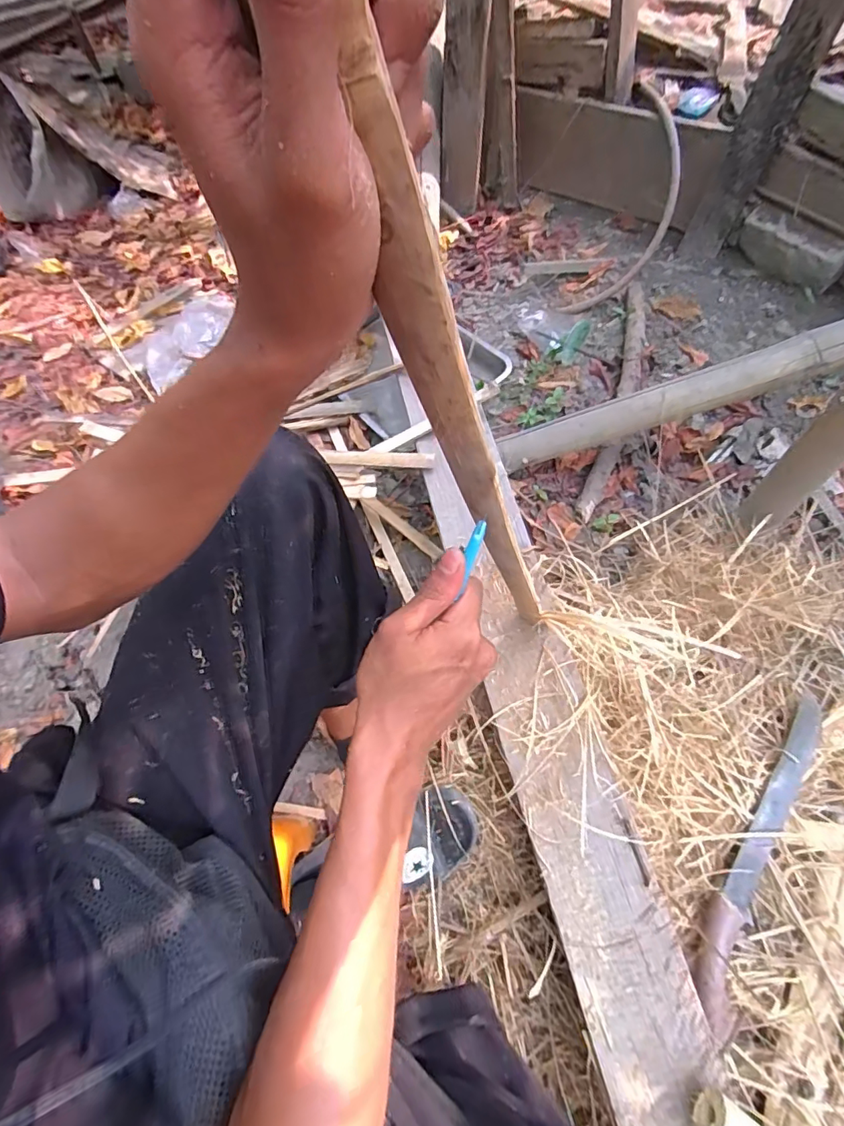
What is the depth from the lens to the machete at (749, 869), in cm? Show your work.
Edges: (813, 695), (709, 1029)
Real size across the view ≈ 40.8 cm
Apparent size = √((813 − 709)² + (1029 − 695)²) = 350 px
Focal length ≈ 500 px
Distance from the camera = focal length × real size ÷ apparent size = 500 × 40.8 ÷ 350 = 58.3 cm
